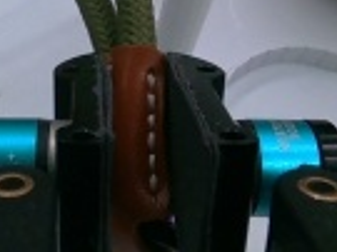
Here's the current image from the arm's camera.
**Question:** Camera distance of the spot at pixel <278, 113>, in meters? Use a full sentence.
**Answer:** The estimated depth of the spot at pixel <278, 113> from the camera is 0.289 meters.

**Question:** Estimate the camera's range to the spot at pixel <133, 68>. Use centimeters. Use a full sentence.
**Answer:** Seen from the camera, the spot at pixel <133, 68> lies at a depth of 9.0 centimeters.

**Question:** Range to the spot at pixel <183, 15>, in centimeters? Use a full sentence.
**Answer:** The range from the camera to the spot at pixel <183, 15> is 21.8 centimeters.

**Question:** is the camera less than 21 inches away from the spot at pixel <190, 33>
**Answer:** Yes.

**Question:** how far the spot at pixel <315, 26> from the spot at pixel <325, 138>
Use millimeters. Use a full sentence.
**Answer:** The straight-line distance between the spot at pixel <315, 26> and the spot at pixel <325, 138> is 229 millimeters.

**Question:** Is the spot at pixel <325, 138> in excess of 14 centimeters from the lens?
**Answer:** No.

